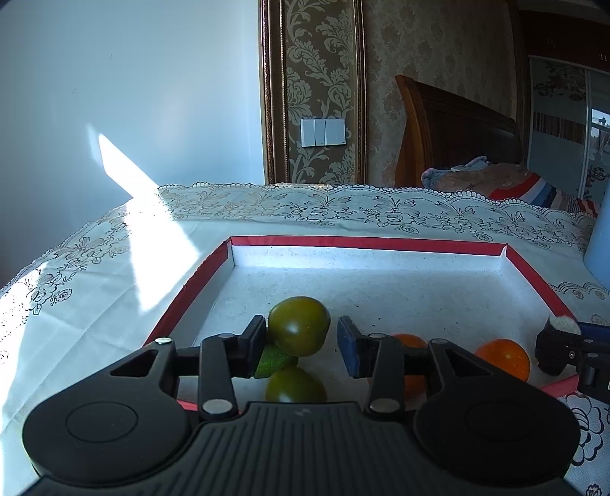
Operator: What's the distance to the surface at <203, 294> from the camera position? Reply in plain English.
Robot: The camera sees the surface at <203, 294> at a depth of 23 cm.
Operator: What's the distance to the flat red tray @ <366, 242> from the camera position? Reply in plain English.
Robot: The camera sees the flat red tray @ <366, 242> at a depth of 28 cm.
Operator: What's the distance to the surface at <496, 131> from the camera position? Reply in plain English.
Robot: The camera sees the surface at <496, 131> at a depth of 150 cm.
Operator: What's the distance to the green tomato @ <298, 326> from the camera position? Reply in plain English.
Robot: The camera sees the green tomato @ <298, 326> at a depth of 14 cm.
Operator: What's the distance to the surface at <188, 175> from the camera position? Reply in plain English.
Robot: The camera sees the surface at <188, 175> at a depth of 76 cm.
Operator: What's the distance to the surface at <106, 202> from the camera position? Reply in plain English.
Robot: The camera sees the surface at <106, 202> at a depth of 66 cm.
